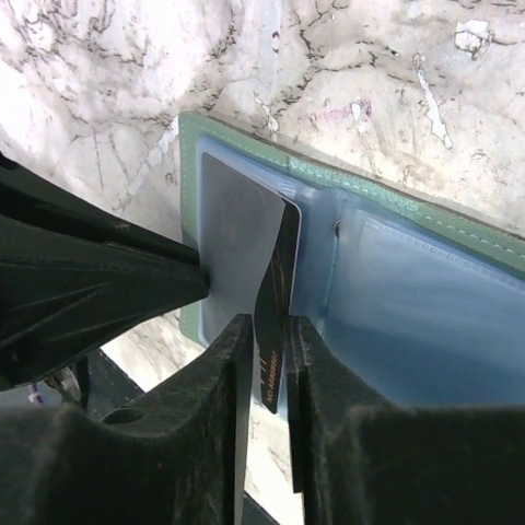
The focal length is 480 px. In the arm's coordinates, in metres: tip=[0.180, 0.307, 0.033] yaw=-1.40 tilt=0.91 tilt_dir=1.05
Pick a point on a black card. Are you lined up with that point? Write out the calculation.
Black card: pixel (273, 295)
Going straight down, the gripper lands at: (301, 310)
Offset right in the image ≈ -0.011 m
Offset up in the image ≈ 0.003 m
Image right, in the arm's axes = (cos(yaw), sin(yaw)) = (cos(-1.40), sin(-1.40)) = (0.170, -0.985)
Image up, in the arm's axes = (-sin(yaw), cos(yaw)) = (0.985, 0.170)
Move = offset right · image right + offset up · image up = -0.011 · (0.170, -0.985) + 0.003 · (0.985, 0.170) = (0.001, 0.011) m
New position = tip + move = (0.180, 0.307) + (0.001, 0.011) = (0.181, 0.318) m
Distance to move = √(0.001² + 0.011²) = 0.011 m
Lined up (within 0.02 m)? 0.011 < 0.02, so yes
